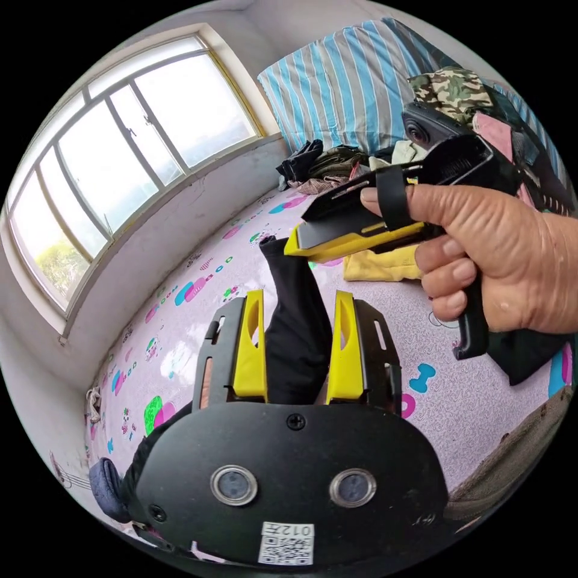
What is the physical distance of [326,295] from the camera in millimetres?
465

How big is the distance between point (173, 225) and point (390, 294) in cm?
156.5

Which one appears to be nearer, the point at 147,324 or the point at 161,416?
the point at 161,416

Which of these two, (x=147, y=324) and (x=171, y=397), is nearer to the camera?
(x=171, y=397)

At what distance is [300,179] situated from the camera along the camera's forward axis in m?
1.01

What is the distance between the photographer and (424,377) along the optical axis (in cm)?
24.4

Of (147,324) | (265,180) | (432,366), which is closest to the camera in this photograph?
(432,366)

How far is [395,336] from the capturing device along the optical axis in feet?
1.05

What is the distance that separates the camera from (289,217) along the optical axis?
92.5cm

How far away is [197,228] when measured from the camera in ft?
4.25

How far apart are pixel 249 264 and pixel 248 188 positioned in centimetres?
114.4

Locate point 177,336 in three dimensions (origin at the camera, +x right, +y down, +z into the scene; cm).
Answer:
(-51.9, 19.4, 64.8)

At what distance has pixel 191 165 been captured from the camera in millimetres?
1217

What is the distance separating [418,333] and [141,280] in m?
1.78

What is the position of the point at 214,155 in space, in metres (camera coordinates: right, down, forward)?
(-0.789, -1.391, 1.262)

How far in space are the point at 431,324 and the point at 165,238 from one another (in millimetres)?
1700

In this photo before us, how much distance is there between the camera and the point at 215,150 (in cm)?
128.9

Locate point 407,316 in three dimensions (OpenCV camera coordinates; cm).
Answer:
(26.5, 5.3, 33.2)

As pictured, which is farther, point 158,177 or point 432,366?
point 158,177

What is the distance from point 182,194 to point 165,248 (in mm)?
476

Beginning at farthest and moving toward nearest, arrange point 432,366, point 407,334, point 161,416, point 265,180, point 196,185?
point 265,180, point 196,185, point 161,416, point 407,334, point 432,366

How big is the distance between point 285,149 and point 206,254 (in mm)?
1424

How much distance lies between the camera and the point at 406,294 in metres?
0.37
